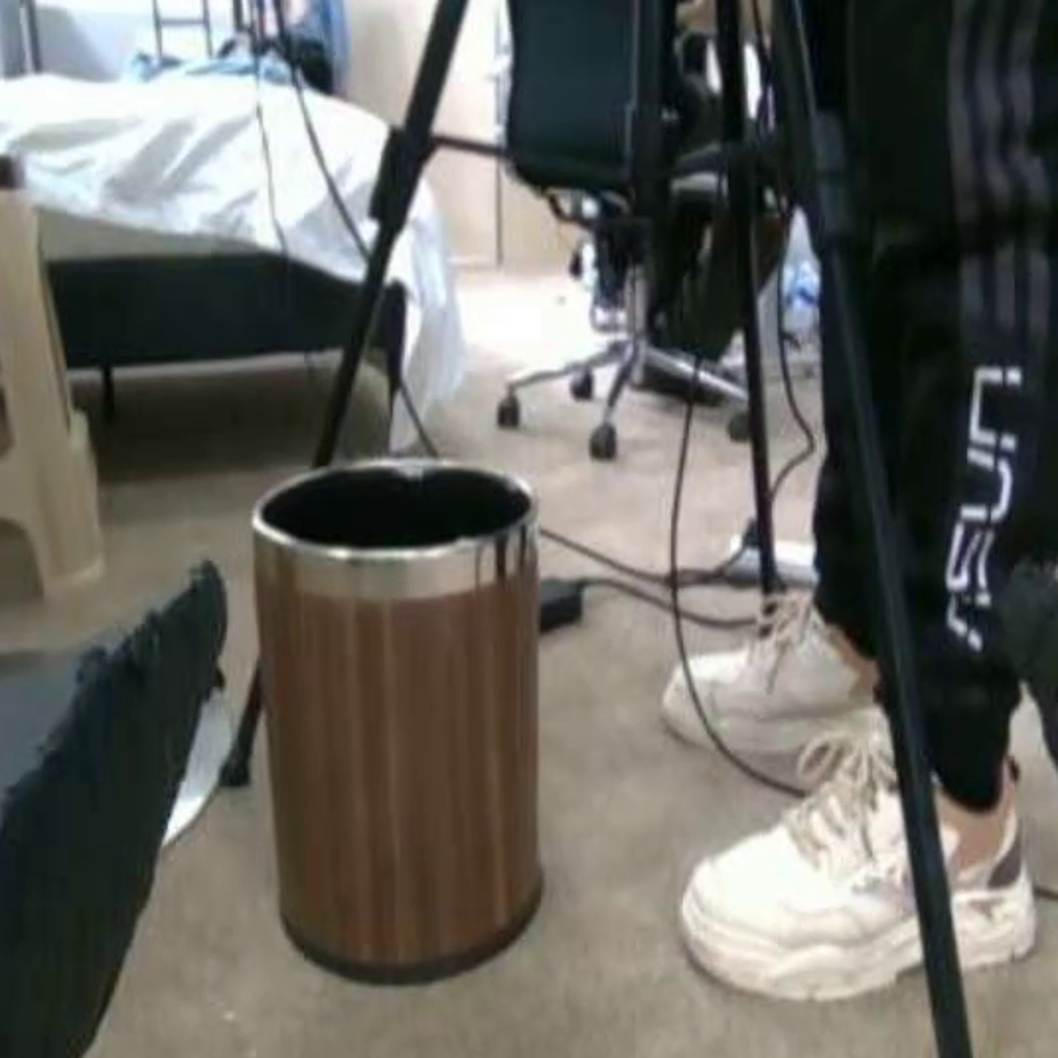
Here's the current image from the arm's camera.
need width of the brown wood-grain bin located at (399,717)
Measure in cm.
Width-wise, the brown wood-grain bin located at (399,717) comes in at 19.7 centimeters.
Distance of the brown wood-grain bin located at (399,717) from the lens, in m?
Along the camera's viewing axis, the brown wood-grain bin located at (399,717) is 0.652 meters out.
